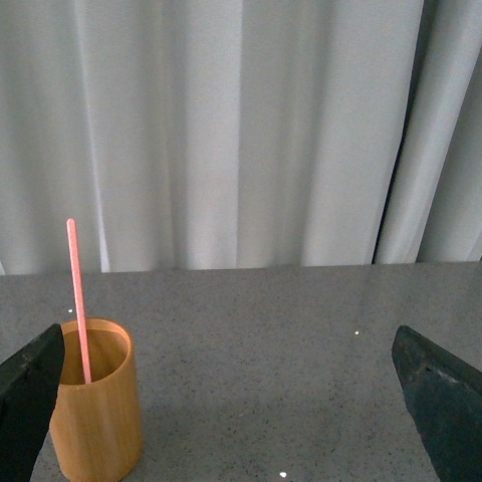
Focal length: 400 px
Q: Suppose the chopstick near (77, 296) gets flicked horizontally so it crosses the whole picture before leaving. Does it go right or left?
A: right
Q: Which way does the chopstick near (77, 296) travel if it's shoved inward, toward the photo's middle, left or right?
A: right
